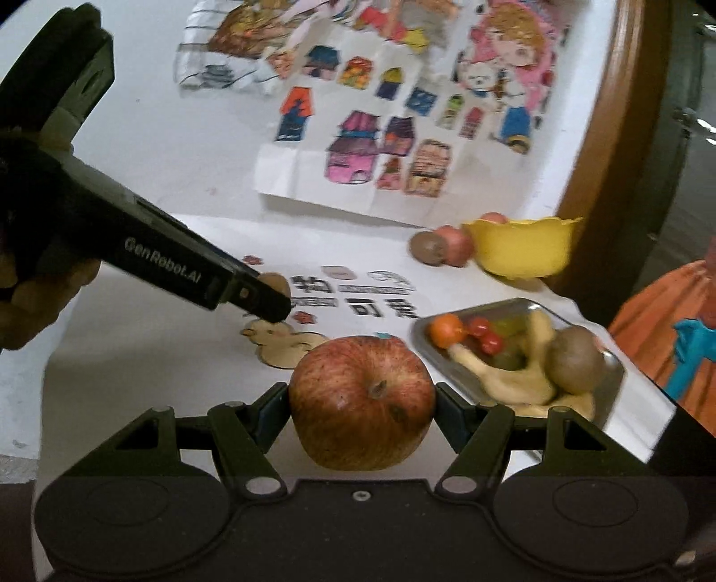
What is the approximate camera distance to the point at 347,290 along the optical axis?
354 mm

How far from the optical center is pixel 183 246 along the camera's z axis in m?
0.109

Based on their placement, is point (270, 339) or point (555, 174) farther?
point (555, 174)

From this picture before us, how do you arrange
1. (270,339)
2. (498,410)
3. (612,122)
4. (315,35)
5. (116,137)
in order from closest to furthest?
(498,410) → (270,339) → (116,137) → (315,35) → (612,122)

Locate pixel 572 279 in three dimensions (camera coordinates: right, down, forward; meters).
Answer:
(0.483, -0.067, 0.658)

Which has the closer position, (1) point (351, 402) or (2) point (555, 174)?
(1) point (351, 402)

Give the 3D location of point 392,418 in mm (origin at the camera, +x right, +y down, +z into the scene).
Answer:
(11, 38, 113)

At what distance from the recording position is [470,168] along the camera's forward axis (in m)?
0.545

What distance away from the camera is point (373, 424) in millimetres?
111

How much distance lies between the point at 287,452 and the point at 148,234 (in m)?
0.133

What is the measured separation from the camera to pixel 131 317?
0.218 meters

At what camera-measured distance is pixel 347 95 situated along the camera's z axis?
389 mm

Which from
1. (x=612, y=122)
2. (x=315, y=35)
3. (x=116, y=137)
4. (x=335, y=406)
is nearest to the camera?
(x=335, y=406)

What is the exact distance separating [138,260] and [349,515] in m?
0.104

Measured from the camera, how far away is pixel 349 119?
1.355 feet

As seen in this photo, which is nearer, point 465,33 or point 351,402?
point 351,402

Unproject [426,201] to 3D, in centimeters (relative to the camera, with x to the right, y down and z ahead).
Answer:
(11.1, -18.3, 54.5)

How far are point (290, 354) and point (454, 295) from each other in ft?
0.871

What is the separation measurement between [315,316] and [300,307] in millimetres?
17

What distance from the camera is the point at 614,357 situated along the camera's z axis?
1.228ft

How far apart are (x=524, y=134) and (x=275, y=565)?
2.369 feet

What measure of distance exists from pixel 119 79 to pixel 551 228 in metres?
0.630

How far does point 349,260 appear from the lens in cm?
42.2
